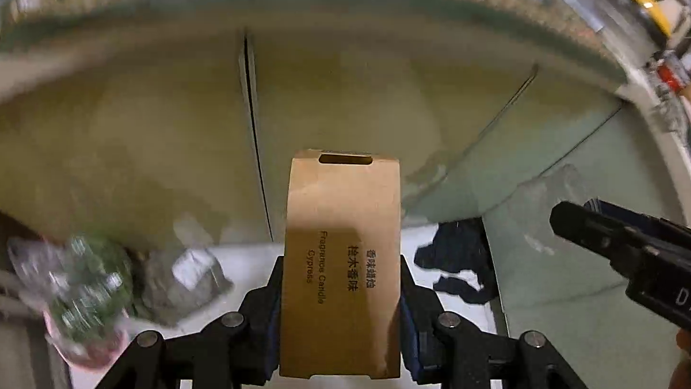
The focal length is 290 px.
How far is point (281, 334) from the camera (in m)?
0.083
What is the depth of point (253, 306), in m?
0.083
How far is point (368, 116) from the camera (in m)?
0.334
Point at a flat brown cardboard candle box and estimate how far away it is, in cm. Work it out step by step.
Position in the image: (341, 265)
Edges: (283, 264), (400, 265)
Span in pixels = √((400 − 283)² + (265 − 264)²) = 117 px
Real span ≈ 3.8 cm
Distance from the camera = focal length × real span / span in pixels = 290 × 3.8 / 117 = 9.4 cm
